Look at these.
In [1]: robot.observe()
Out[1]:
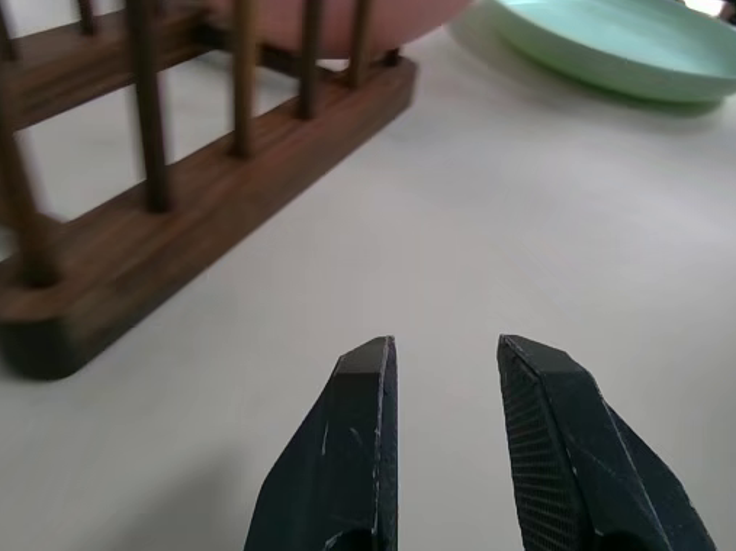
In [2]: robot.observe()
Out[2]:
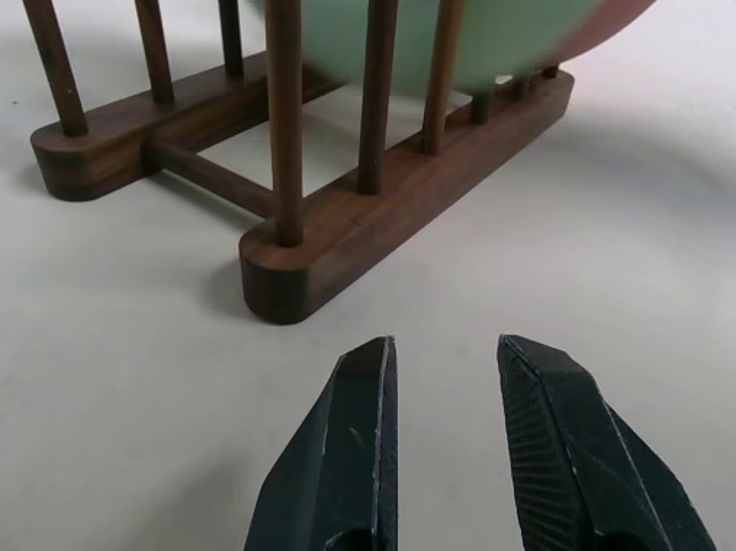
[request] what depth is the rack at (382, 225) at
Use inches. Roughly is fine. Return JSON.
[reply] {"answer_in": 7}
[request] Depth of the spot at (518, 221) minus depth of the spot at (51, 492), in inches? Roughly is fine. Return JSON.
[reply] {"answer_in": 4}
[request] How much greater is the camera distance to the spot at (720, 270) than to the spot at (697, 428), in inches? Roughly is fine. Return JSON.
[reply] {"answer_in": 2}
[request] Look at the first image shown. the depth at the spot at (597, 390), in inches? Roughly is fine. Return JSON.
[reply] {"answer_in": 3}
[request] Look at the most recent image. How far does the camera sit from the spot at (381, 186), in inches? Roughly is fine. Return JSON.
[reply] {"answer_in": 7}
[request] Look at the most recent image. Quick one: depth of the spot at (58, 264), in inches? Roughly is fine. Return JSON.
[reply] {"answer_in": 7}
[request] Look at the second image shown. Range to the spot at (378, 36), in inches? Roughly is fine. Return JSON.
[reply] {"answer_in": 6}
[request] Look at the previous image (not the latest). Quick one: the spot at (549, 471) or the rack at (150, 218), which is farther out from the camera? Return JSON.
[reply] {"answer": "rack at (150, 218)"}
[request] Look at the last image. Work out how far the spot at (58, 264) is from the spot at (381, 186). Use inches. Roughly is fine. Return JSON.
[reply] {"answer_in": 4}
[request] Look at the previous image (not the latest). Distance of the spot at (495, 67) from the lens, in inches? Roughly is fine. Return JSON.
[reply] {"answer_in": 13}
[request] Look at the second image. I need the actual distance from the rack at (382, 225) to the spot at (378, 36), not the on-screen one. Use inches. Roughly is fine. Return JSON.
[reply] {"answer_in": 2}
